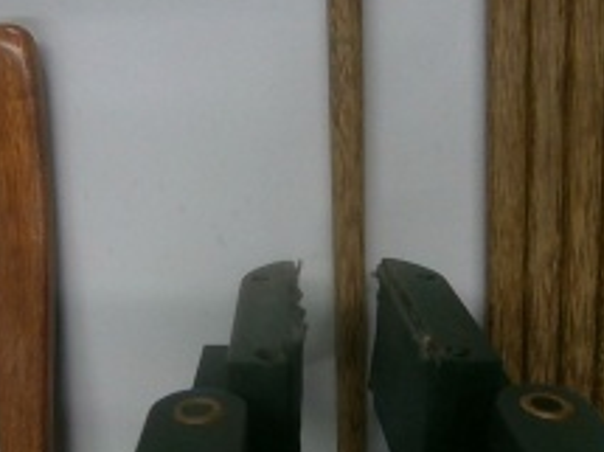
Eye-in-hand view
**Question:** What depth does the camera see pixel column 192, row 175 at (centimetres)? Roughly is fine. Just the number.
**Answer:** 12

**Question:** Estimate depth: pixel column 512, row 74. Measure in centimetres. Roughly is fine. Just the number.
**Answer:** 11

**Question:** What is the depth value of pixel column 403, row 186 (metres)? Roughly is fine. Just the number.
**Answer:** 0.11

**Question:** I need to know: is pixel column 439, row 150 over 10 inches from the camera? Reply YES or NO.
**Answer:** NO

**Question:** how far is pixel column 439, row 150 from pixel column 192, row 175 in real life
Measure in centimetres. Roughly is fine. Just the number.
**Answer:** 5

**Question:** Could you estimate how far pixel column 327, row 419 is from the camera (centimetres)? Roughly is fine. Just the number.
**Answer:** 11

